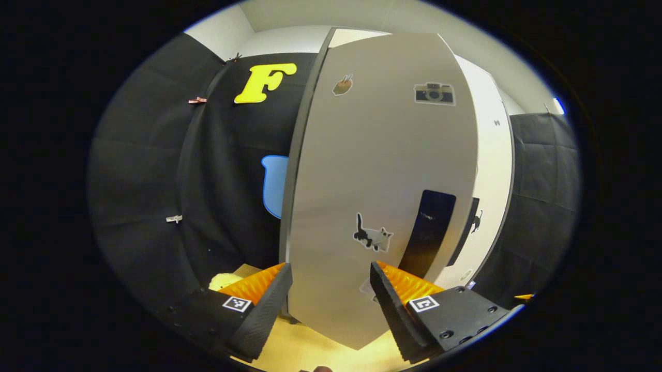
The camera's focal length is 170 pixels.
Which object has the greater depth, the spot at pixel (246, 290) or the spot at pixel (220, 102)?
The spot at pixel (220, 102).

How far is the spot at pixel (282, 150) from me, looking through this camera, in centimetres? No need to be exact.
65 centimetres.

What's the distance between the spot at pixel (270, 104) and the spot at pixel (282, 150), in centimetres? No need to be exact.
27 centimetres.

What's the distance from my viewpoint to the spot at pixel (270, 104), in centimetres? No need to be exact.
63 centimetres.

